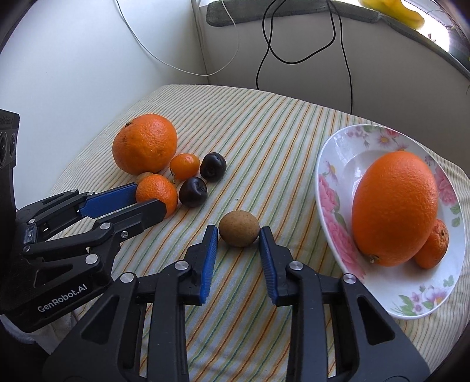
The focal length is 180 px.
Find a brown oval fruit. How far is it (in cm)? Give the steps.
Position in the image: (239, 228)
Endpoints: (219, 223), (258, 233)
Size in the image = √((258 − 219)² + (233 − 223)²) = 40 px
Physical size ≈ 2.7 cm
Depth = focal length × physical size / size in the image = 180 × 2.7 / 40 = 12.2 cm
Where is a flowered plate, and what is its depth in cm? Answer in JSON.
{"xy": [332, 188], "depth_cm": 11.4}
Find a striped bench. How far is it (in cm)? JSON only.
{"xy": [276, 141], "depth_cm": 18.3}
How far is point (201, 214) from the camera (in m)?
0.14
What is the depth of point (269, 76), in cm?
39.7
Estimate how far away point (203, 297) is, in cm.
6.7
